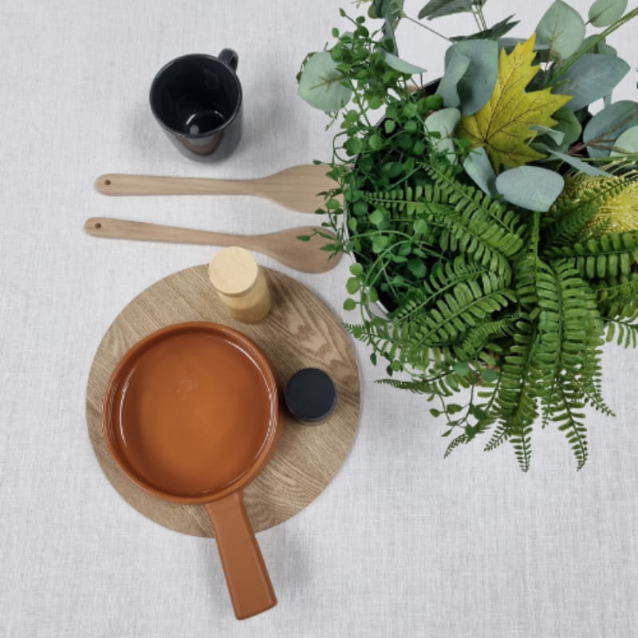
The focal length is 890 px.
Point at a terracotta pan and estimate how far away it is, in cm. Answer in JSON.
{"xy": [200, 436], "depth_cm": 92.1}
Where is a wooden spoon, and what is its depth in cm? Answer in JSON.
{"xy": [257, 243], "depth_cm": 98.7}
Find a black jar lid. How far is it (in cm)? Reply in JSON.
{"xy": [310, 395], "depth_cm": 91.2}
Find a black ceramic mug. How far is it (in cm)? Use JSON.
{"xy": [199, 104], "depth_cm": 102.1}
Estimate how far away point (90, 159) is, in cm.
104.3
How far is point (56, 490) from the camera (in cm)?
98.1
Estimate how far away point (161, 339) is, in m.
0.92
